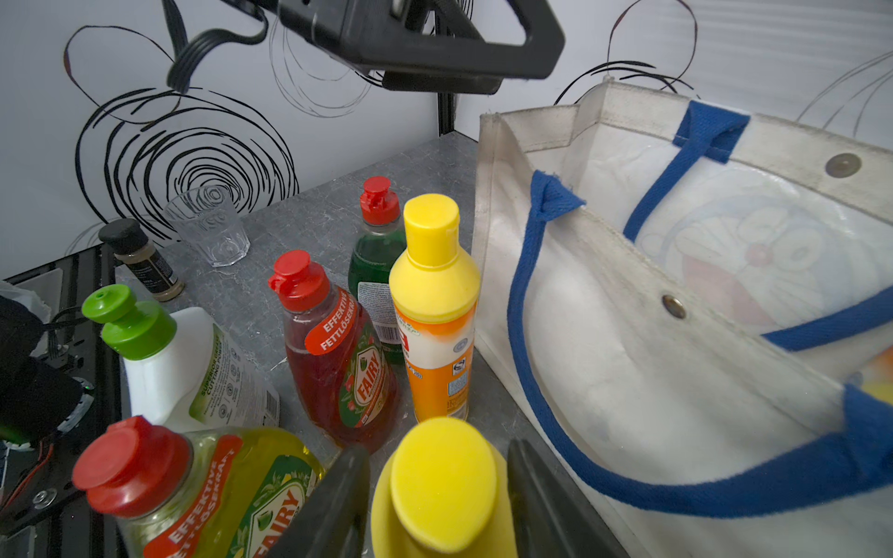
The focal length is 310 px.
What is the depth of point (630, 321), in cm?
17.5
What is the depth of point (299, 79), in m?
0.583
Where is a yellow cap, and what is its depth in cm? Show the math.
Position in the image: (444, 463)
Opposite edges: (390, 485), (496, 485)
Apparent size = 496 − 390 = 106 px
Actual size ≈ 2.6 cm
Depth = focal length × actual size / apparent size = 310 × 2.6 / 106 = 7.6 cm
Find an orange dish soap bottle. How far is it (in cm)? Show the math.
Position in the image: (435, 275)
Opposite edges: (396, 308), (476, 305)
Apparent size = √((476 − 396)² + (308 − 305)²) = 80 px
Actual size ≈ 4.5 cm
Depth = focal length × actual size / apparent size = 310 × 4.5 / 80 = 17.4 cm
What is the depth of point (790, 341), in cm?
21.9
